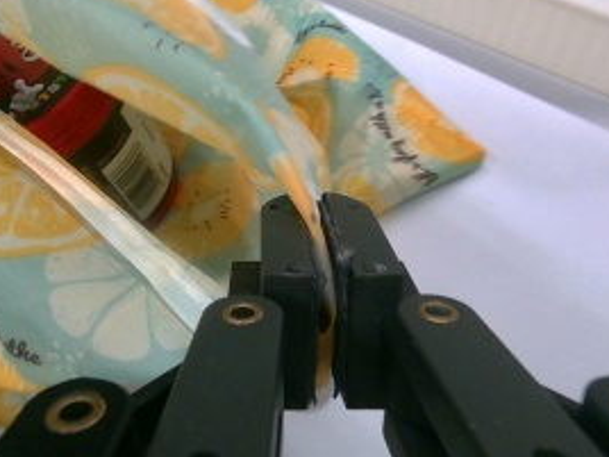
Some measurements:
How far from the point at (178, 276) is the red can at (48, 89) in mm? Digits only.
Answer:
82
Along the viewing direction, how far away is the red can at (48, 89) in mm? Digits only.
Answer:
144
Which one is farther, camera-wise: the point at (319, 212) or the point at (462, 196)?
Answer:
point at (462, 196)
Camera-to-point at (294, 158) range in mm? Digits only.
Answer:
106
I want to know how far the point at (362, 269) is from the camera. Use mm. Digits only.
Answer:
82
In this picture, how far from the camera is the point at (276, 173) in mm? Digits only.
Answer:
104
